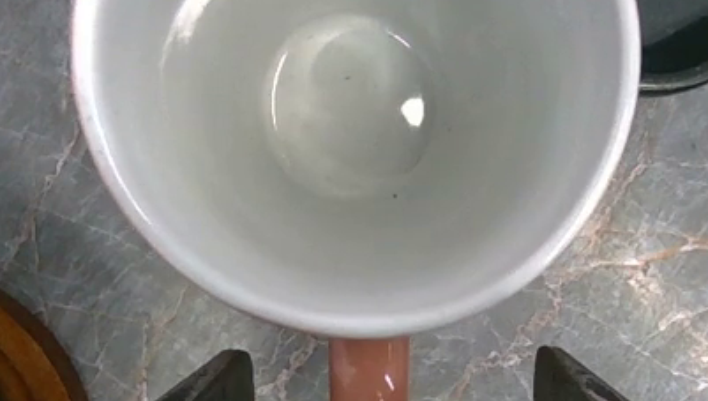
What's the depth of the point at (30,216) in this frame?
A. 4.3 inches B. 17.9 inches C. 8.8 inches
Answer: C. 8.8 inches
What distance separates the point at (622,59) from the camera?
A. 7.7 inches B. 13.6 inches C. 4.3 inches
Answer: C. 4.3 inches
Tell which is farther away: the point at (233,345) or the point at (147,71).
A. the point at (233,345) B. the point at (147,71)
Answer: A. the point at (233,345)
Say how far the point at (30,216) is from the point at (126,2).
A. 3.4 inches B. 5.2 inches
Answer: B. 5.2 inches
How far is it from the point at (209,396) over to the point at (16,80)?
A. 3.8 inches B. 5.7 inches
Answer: B. 5.7 inches
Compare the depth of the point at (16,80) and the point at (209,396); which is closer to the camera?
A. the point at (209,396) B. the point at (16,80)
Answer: A. the point at (209,396)
